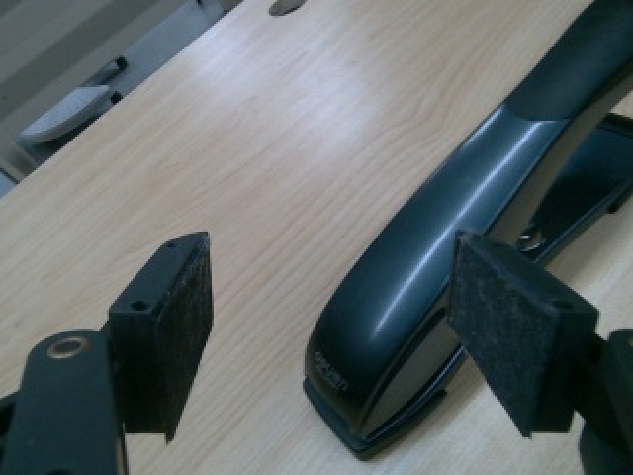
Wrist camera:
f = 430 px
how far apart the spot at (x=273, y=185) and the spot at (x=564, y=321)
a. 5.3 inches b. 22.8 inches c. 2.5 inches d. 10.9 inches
d. 10.9 inches

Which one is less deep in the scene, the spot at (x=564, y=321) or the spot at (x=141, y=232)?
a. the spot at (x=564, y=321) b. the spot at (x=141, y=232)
a. the spot at (x=564, y=321)

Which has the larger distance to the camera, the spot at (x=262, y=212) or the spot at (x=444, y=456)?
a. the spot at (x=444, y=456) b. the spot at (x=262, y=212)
b. the spot at (x=262, y=212)

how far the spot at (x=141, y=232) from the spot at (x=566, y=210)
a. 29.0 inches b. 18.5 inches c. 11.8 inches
c. 11.8 inches

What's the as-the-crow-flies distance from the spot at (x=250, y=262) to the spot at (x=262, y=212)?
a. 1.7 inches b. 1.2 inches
a. 1.7 inches

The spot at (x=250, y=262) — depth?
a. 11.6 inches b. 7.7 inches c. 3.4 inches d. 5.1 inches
a. 11.6 inches

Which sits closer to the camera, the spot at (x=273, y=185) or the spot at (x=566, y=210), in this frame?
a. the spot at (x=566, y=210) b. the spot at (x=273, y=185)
a. the spot at (x=566, y=210)

